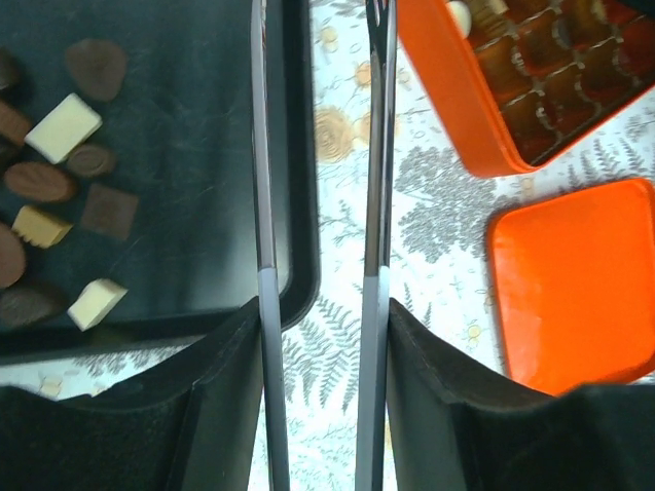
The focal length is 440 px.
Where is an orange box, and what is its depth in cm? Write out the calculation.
Pixel: (625, 54)
Endpoints: (425, 87), (652, 87)
Size in pixels = 652 − 425 = 227 px
Real size ≈ 17.2 cm
Distance from the camera = focal length × real size / size in pixels = 440 × 17.2 / 227 = 33.3 cm
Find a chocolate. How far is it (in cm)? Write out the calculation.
Pixel: (95, 57)
Endpoints: (90, 97), (98, 40)
Size in pixels = √((98 − 90)² + (97 − 40)²) = 58 px
Real size ≈ 3.3 cm
Distance from the camera = focal length × real size / size in pixels = 440 × 3.3 / 58 = 25.0 cm
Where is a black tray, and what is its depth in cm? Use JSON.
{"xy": [177, 118], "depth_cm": 28.6}
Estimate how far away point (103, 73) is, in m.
0.252
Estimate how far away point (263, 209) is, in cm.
13.1
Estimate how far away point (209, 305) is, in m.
0.300
